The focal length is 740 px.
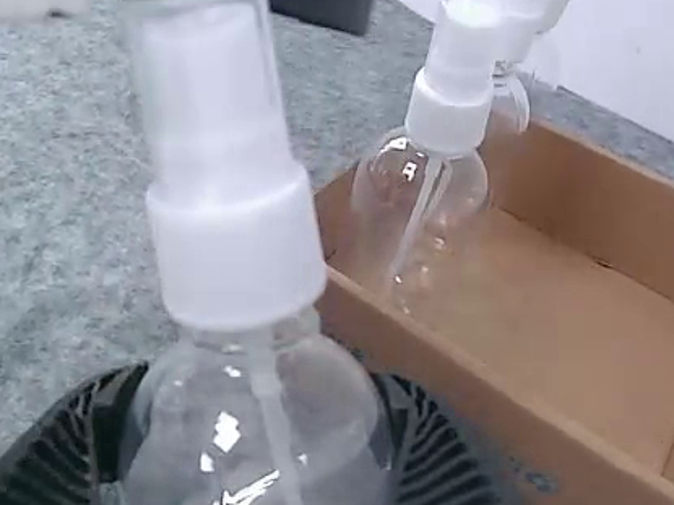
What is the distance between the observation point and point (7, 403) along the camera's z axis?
9.53 inches

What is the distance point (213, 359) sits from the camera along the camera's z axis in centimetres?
10.4

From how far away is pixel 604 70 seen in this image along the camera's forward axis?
46.6 centimetres

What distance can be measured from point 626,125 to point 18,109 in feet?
1.14

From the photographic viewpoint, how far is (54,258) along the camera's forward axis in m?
0.29

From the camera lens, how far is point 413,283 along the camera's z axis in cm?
30.8

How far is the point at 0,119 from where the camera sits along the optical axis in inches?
13.39

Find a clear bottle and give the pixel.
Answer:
[241, 463]

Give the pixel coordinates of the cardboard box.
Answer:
(518, 455)

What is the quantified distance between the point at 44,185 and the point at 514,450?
8.59 inches

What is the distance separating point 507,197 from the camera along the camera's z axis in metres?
0.36

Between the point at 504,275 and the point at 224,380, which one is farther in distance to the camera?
the point at 504,275

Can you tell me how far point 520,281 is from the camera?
32.8 cm

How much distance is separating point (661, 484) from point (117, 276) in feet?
0.65

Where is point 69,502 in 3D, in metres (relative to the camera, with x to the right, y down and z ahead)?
(-0.034, 0.032, 0.093)

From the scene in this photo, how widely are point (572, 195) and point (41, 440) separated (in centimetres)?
28.5

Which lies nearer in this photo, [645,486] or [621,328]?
[645,486]

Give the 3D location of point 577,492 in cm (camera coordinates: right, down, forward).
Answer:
(7.2, 7.2, 23.4)

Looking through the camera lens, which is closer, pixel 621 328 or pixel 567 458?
pixel 567 458
